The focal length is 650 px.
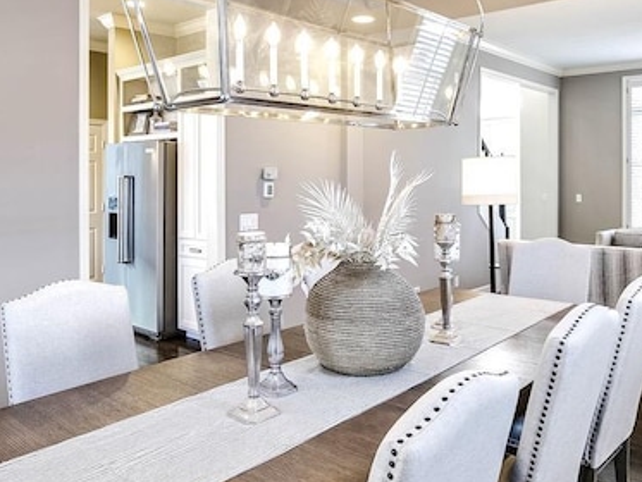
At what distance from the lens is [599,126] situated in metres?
8.45

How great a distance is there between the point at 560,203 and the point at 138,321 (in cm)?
594

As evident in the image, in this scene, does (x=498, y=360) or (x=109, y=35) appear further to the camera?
(x=109, y=35)

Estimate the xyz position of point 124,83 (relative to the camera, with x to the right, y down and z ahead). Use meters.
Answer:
(-1.74, -1.39, 5.84)

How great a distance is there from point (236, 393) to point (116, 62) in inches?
185

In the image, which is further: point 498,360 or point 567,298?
point 567,298

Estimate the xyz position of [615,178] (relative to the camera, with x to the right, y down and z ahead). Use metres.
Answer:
(3.77, -0.79, 8.35)

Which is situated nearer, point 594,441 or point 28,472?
point 28,472

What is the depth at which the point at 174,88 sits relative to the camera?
6.28 feet

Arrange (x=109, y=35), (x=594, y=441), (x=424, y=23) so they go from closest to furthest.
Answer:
1. (x=594, y=441)
2. (x=424, y=23)
3. (x=109, y=35)

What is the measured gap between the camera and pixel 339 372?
192 centimetres

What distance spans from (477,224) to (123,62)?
3827mm

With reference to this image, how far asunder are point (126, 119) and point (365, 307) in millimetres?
4672

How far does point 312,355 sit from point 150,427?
0.77m

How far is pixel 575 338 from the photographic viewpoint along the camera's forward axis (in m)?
1.42

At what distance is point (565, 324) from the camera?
1.48 m

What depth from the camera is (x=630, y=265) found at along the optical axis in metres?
4.31

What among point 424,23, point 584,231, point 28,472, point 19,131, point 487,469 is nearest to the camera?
point 487,469

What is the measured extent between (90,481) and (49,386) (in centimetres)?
79

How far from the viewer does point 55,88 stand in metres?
3.15

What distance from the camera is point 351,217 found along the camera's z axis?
1942 millimetres

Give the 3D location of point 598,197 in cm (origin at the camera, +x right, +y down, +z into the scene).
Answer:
(361, -56, 848)

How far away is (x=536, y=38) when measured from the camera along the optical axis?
270 inches
